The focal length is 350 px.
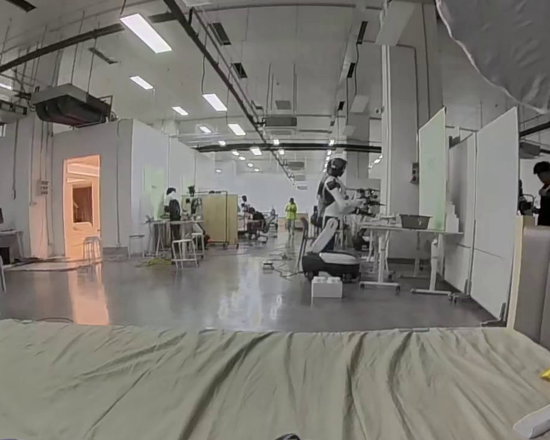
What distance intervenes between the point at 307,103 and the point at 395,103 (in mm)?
2454

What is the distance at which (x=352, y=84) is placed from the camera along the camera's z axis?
7044 mm

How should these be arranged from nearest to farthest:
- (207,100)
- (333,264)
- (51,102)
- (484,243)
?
(484,243) → (333,264) → (51,102) → (207,100)

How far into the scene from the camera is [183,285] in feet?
14.091

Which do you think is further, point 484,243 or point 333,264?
point 333,264

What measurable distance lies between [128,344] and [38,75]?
7.832 m

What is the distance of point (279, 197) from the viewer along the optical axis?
726.3 cm

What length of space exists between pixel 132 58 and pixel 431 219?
660.4cm

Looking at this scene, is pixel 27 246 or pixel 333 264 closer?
pixel 333 264

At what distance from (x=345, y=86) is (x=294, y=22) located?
5.948 feet

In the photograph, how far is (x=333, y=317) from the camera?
283.3cm

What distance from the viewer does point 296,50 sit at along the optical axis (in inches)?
271.88

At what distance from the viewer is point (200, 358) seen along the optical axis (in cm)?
78.7

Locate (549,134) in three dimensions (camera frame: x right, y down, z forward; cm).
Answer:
(687.3, -263.3, 695.4)

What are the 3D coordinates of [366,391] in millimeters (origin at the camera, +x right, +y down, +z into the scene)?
(181, 335, 605)

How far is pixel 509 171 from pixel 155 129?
282.00 inches

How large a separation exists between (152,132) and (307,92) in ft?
11.646

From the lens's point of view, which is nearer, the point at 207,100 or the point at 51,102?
the point at 51,102

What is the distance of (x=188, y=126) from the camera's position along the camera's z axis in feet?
25.977

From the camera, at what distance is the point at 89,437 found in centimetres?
43.4

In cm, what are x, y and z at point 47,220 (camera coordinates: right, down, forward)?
(-515.1, -23.6, 686.2)

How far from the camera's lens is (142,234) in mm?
6905

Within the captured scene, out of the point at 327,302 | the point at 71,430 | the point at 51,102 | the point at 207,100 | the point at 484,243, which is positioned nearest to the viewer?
the point at 71,430
